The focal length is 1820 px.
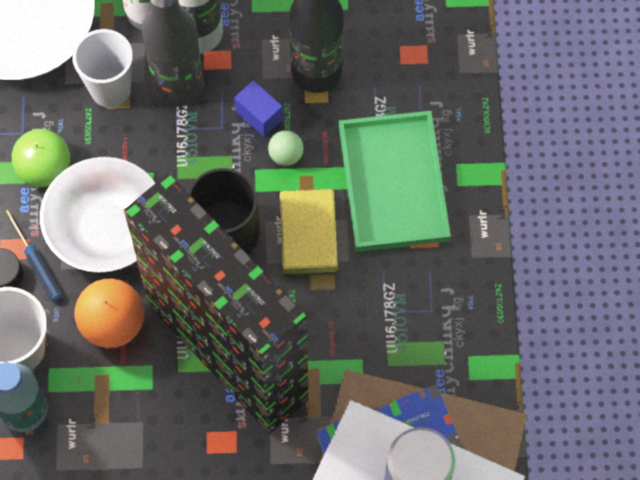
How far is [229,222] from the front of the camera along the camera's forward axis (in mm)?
2058

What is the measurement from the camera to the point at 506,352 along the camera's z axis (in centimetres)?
200.6

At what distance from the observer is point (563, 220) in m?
2.940

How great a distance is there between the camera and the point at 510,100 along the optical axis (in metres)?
3.017

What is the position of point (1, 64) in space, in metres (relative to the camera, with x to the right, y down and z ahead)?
(-0.373, -0.205, 2.125)

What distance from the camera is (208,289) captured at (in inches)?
68.05

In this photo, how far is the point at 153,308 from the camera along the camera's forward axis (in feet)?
6.607

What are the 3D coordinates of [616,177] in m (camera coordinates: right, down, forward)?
(0.485, -0.102, 2.967)

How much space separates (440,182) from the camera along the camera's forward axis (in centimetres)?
206.2

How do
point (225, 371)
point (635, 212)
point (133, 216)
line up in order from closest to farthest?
point (133, 216) → point (225, 371) → point (635, 212)

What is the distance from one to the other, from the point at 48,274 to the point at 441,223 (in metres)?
0.446

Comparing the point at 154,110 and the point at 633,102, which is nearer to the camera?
the point at 154,110

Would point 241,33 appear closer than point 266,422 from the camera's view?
No

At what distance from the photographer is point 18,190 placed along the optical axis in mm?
2077

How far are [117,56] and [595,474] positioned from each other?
3.656 feet

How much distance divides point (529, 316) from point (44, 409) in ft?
3.654

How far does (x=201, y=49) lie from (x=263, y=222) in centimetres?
22.7
